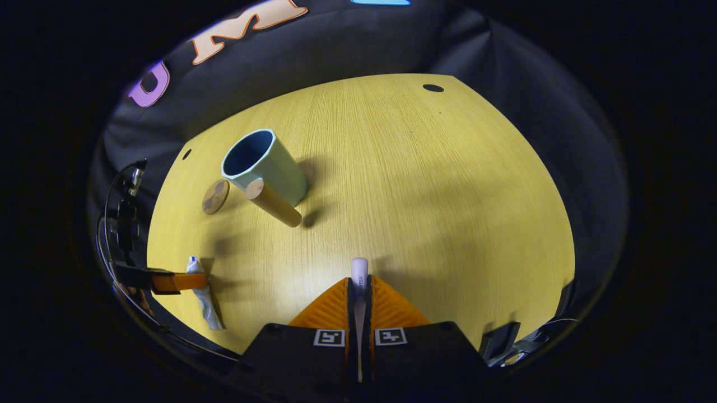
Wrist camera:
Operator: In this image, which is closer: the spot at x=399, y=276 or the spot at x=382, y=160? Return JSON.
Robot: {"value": "spot at x=399, y=276"}
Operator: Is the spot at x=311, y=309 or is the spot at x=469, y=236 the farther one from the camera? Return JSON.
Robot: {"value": "spot at x=469, y=236"}
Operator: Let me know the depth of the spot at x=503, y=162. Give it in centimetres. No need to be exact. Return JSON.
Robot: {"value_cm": 21}
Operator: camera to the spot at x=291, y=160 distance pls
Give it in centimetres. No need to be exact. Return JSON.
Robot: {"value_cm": 20}
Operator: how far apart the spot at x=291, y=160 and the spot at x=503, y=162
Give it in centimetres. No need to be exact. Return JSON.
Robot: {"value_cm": 32}
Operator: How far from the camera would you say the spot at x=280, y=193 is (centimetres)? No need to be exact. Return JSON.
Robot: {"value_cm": 20}
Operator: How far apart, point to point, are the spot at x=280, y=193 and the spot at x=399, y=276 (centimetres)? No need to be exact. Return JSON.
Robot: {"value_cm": 17}
